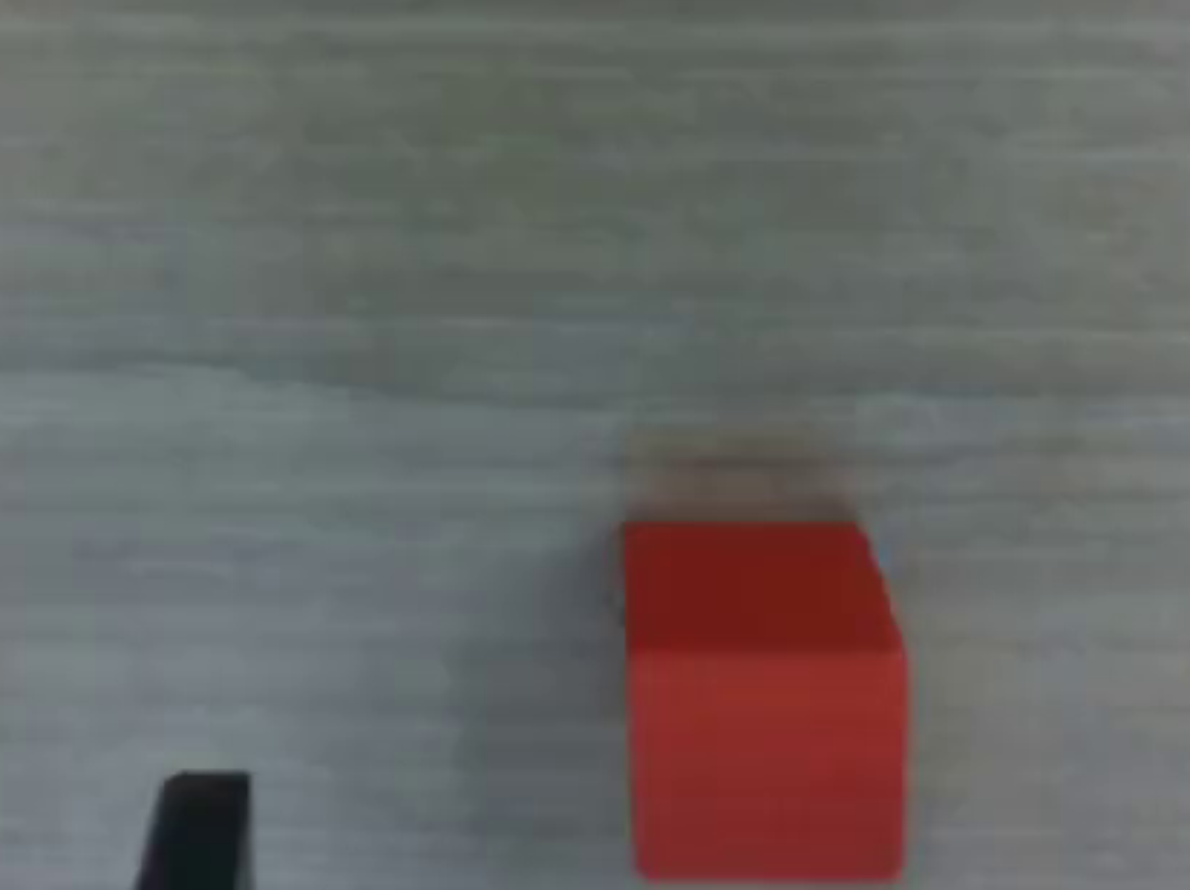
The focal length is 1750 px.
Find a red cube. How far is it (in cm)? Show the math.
Location: (770, 658)
Edge pixels: (629, 701), (906, 701)
Size in pixels = 906 - 629 = 277 px
True size: about 2.5 cm
Distance = focal length * true size / size in pixels = 1750 * 2.5 / 277 = 15.8 cm
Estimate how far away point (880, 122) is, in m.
0.172
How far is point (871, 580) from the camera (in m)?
0.175
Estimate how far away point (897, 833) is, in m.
0.165
